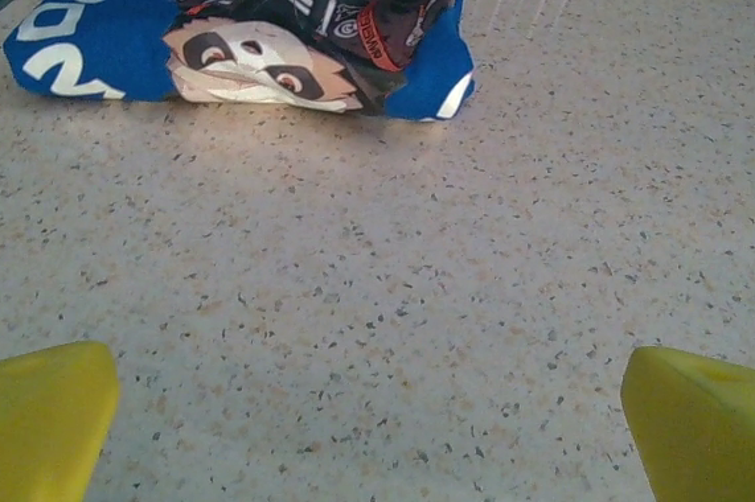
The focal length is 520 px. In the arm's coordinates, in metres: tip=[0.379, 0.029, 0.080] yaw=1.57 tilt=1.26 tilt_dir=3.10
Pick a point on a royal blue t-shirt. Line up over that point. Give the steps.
Royal blue t-shirt: at (257, 0)
Where the gripper would land: (338, 482)
Offset right in the image ≈ -0.047 m
Offset up in the image ≈ 0.170 m
Image right, in the arm's axes = (cos(yaw), sin(yaw)) = (cos(1.57), sin(1.57)) = (0.001, 1.000)
Image up, in the arm's axes = (-sin(yaw), cos(yaw)) = (-1.000, 0.001)
Move = offset right × image right + offset up × image up = -0.047 × (0.001, 1.000) + 0.170 × (-1.000, 0.001) = (-0.170, -0.047) m
New position = tip + move = (0.379, 0.029) + (-0.170, -0.047) = (0.209, -0.018) m
Length of the move = √((-0.170)² + (-0.047)²) = 0.176 m
Already lined up (within 0.02 m)? 0.176 ≥ 0.02, so no
